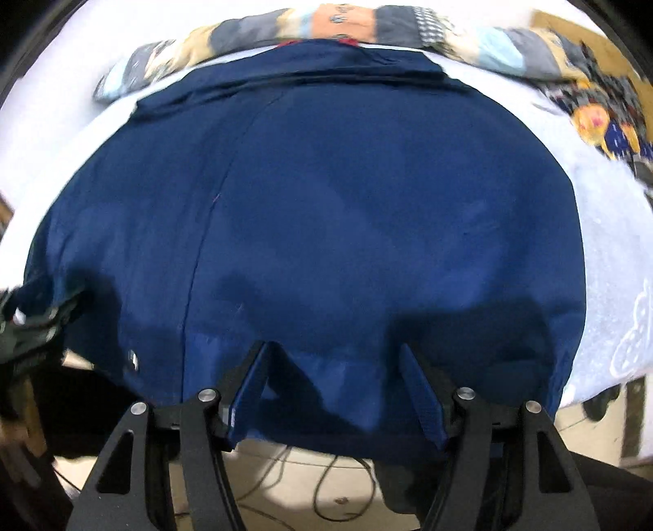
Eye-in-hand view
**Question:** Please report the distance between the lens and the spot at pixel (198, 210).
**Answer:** 13.1 centimetres

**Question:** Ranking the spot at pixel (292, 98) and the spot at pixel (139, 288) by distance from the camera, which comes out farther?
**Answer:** The spot at pixel (292, 98)

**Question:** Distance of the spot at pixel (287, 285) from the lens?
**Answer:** 11.5 centimetres

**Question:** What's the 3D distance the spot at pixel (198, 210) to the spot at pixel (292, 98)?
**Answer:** 14.6 centimetres

